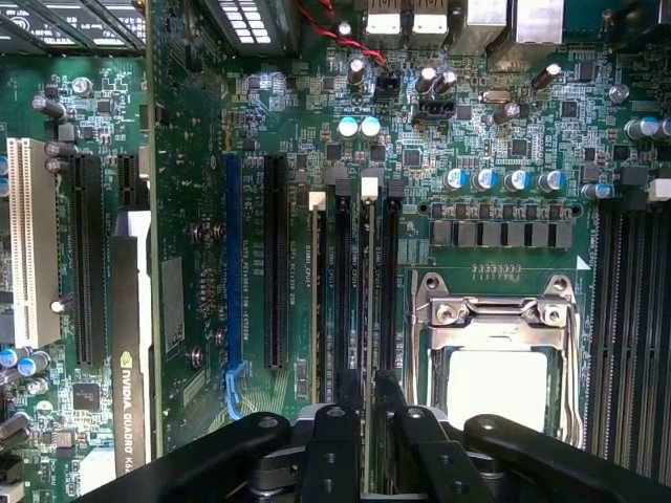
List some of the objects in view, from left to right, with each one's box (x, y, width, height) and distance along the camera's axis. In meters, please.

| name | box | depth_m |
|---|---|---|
| green motherboard | [0, 0, 671, 503] | 0.155 |
| red cable | [297, 0, 89, 68] | 0.151 |

